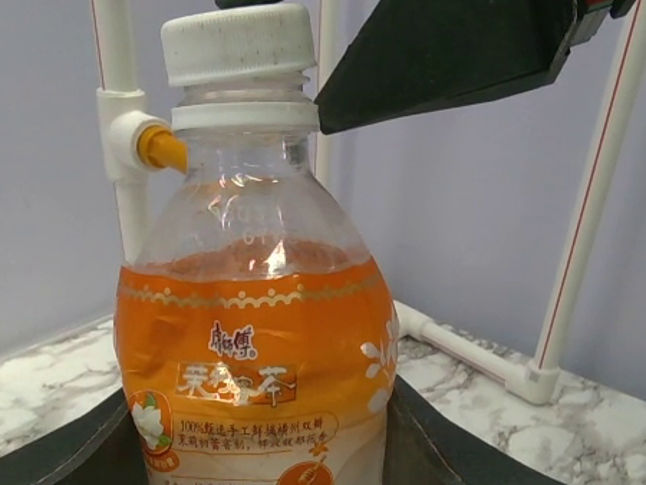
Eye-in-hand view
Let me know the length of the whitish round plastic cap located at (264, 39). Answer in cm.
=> 2.8 cm.
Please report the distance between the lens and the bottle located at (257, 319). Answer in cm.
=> 10.1 cm.
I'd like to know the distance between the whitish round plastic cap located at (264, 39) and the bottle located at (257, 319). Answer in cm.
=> 5.1 cm.
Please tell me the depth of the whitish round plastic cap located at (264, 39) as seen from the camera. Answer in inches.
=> 4.0 in.
